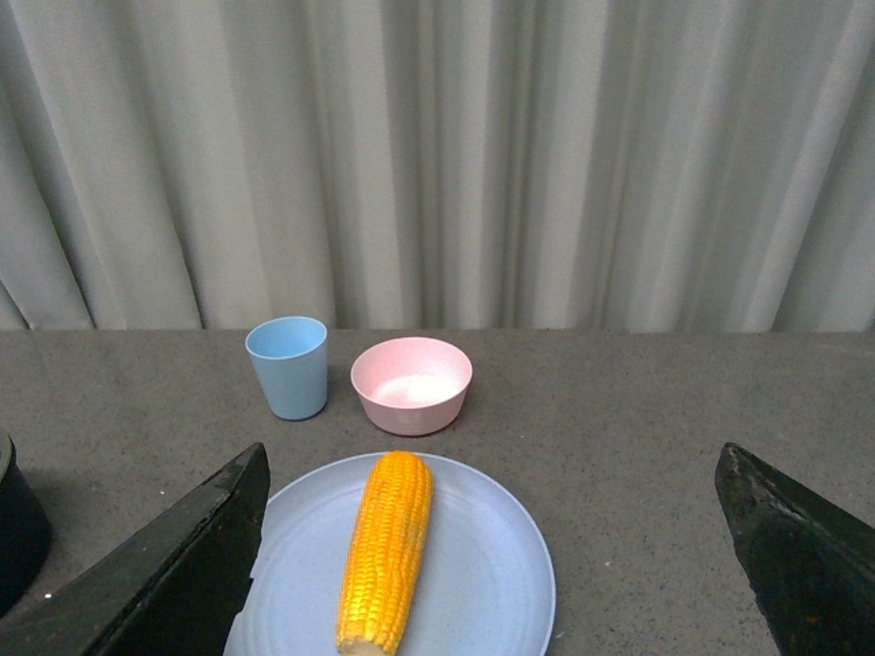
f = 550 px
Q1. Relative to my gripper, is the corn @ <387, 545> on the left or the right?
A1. left

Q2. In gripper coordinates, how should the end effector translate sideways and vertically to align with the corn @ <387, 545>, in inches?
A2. 1.6in to the left, 9.1in down

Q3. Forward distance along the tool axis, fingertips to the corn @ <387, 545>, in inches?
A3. 6.5in

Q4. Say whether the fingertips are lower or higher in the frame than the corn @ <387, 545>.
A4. higher

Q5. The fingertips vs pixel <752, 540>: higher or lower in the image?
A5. higher

